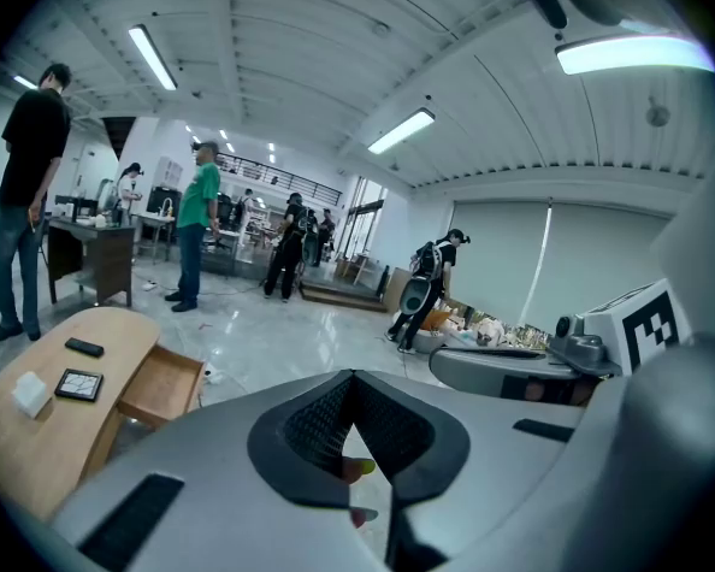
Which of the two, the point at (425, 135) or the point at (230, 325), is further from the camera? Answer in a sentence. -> Of the point at (425, 135) and the point at (230, 325), the one sitting further away is the point at (425, 135).
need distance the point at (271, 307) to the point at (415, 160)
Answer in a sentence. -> distance from the point at (271, 307) to the point at (415, 160) is roughly 3.30 m
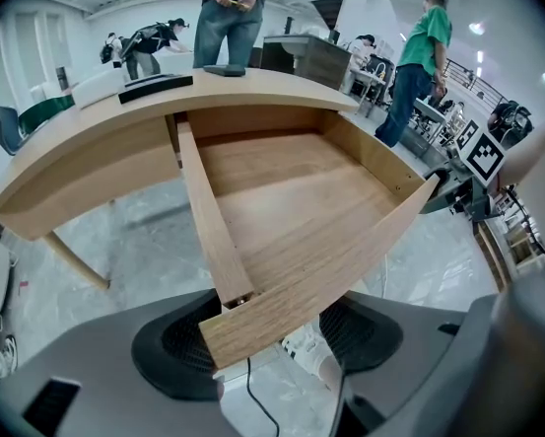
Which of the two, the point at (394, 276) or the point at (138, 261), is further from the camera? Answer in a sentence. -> Of the point at (394, 276) and the point at (138, 261), the one sitting further away is the point at (394, 276).
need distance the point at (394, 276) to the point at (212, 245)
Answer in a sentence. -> distance from the point at (394, 276) to the point at (212, 245) is roughly 0.79 m
